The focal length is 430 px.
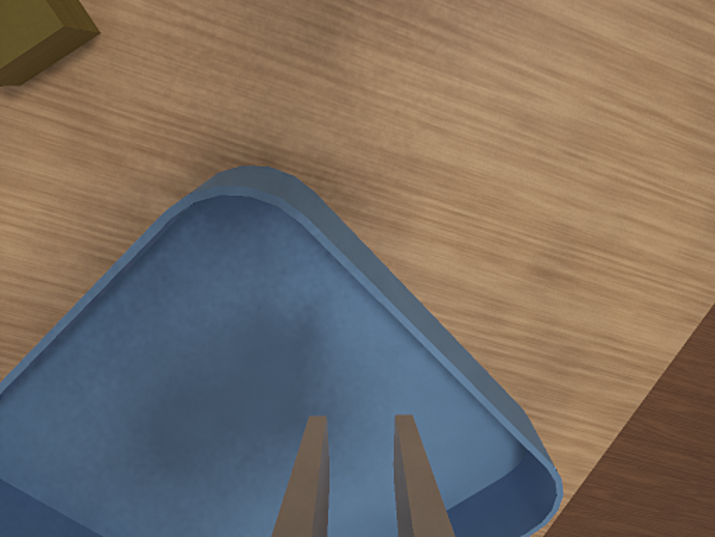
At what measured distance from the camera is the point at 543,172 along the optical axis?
0.170m

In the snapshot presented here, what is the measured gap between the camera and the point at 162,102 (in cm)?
15.7

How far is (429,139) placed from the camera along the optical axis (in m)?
0.164

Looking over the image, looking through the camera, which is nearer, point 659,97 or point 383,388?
point 659,97

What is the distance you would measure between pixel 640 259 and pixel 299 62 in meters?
0.162

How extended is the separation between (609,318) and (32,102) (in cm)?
25.1

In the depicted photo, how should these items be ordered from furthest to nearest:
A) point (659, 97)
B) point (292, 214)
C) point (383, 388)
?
point (383, 388), point (659, 97), point (292, 214)

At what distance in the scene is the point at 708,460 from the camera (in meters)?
1.421

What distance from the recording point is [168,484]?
23.0 centimetres

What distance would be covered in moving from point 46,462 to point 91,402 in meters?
0.050

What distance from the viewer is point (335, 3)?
0.477 ft

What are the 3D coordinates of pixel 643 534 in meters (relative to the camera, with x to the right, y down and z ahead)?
(1.039, 0.968, 1.565)

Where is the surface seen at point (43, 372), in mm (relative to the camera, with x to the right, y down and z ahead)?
(-145, 48, 199)

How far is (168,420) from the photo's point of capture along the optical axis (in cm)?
21.2

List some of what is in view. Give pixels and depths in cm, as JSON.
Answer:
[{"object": "tray", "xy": [243, 379], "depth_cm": 20.3}]

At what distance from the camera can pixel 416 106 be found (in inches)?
6.26

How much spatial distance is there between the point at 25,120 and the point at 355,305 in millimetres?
143
